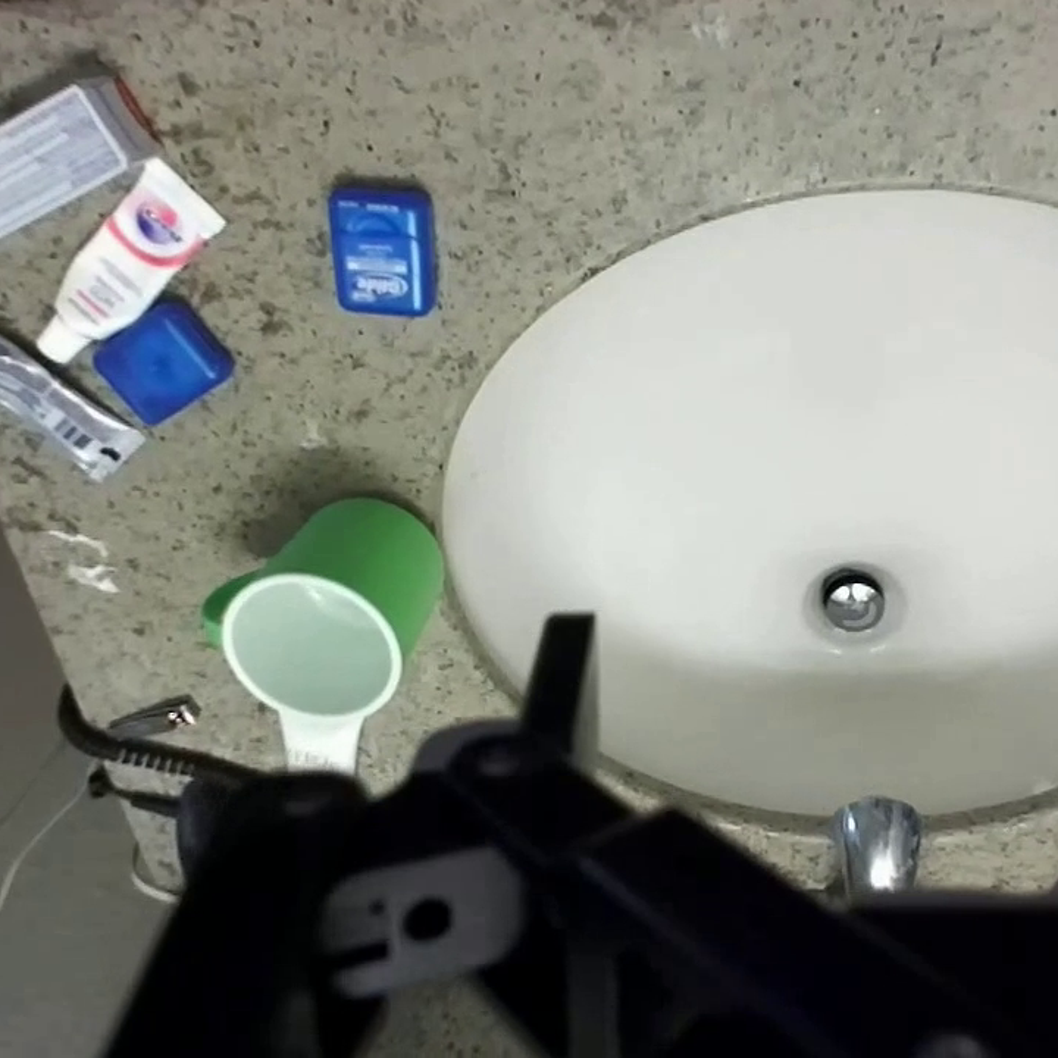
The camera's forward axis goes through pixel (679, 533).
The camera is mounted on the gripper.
Where would the white tube lettered ZERO be in the camera's coordinate system (x forward, y right, z up)? Give x, y, z in cm.

(46.0, -22.2, 13.1)

